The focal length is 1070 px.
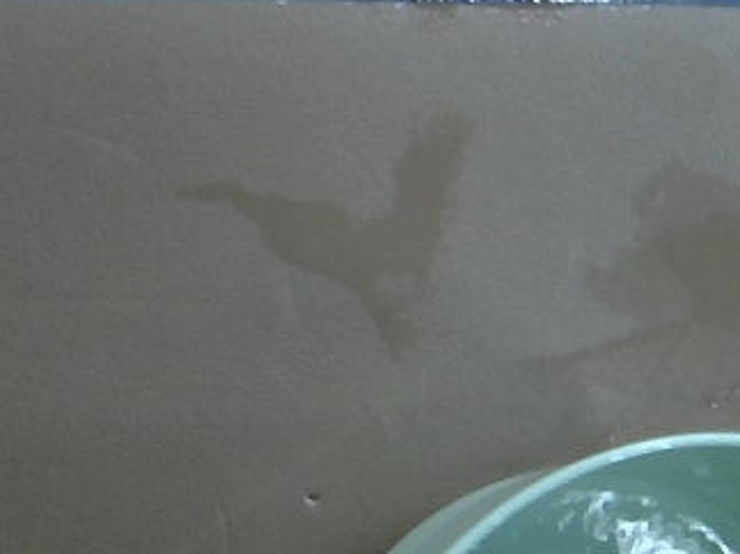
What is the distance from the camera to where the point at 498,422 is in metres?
0.20

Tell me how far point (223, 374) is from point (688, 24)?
0.11 m

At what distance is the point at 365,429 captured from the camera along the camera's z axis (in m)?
0.19

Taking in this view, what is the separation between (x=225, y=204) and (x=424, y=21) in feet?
0.17

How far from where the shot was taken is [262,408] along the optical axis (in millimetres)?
187

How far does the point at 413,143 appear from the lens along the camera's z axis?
7.77 inches

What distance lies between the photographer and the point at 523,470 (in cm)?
20.2

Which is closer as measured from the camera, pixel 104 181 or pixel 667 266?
pixel 104 181

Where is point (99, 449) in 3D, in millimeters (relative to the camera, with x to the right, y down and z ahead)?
(-46, 30, 178)

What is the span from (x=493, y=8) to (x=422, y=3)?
0.046 ft

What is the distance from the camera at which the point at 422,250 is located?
0.20 metres

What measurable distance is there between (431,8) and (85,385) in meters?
0.09

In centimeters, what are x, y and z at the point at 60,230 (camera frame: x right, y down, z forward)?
(-5.3, -0.8, 17.8)

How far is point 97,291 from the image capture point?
7.06 inches

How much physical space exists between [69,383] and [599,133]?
0.356 feet

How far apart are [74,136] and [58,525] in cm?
6.7

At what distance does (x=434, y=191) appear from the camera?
19.8cm

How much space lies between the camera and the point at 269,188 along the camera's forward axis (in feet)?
0.62

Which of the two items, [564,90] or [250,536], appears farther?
[564,90]

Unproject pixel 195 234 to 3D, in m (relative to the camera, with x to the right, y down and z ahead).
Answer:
(-0.030, -0.007, 0.185)

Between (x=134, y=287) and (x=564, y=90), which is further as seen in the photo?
(x=564, y=90)
